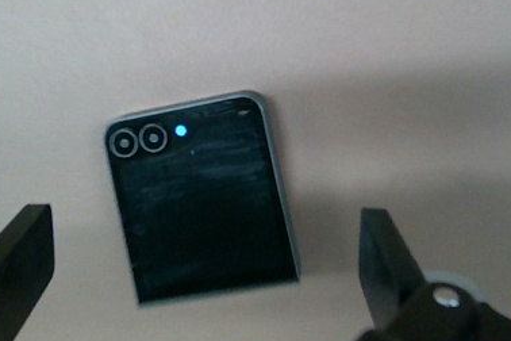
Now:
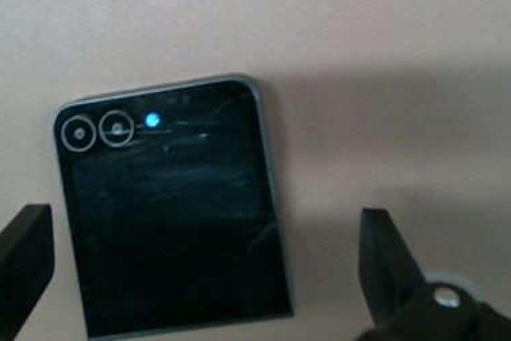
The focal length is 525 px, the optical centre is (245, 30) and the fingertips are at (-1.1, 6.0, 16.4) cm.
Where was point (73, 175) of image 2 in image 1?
[121, 175]
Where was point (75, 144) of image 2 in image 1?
[121, 151]
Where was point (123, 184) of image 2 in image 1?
[160, 182]
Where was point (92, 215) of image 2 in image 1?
[137, 207]
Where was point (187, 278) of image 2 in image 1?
[213, 252]
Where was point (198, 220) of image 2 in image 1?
[221, 206]
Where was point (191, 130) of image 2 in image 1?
[211, 137]
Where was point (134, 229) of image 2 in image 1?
[171, 216]
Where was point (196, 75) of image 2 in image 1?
[214, 93]
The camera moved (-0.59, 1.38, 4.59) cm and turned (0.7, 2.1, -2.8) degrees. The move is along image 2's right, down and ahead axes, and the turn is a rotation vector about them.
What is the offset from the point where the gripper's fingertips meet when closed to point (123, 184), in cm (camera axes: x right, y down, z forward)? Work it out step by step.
In image 1: (160, 182)
Lens distortion: small, but the point shifts too little to triangulate reliably
Depth by eye ≈ 17.9 cm
Right of the camera = (x - centre x) · depth / focal length = (123 - 245) · 17.9 / 525 = -4.2 cm
Down from the camera = (y - centre y) · depth / focal length = (184 - 30) · 17.9 / 525 = 5.3 cm
From the fingertips = (right, down, depth) - fingertips = (-4.2, 5.3, 17.9) - (-1.1, 6.0, 16.4) = (-3.1, -0.7, 1.5) cm
Between the fingers? no
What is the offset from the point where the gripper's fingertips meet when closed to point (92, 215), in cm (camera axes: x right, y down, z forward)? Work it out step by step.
In image 1: (137, 207)
Lens distortion: small, but the point shifts too little to triangulate reliably
Depth by eye ≈ 18.0 cm
Right of the camera = (x - centre x) · depth / focal length = (92 - 245) · 18.0 / 525 = -5.2 cm
Down from the camera = (y - centre y) · depth / focal length = (215 - 30) · 18.0 / 525 = 6.3 cm
From the fingertips = (right, down, depth) - fingertips = (-5.2, 6.3, 18.0) - (-1.1, 6.0, 16.4) = (-4.1, 0.3, 1.6) cm
Between the fingers? no
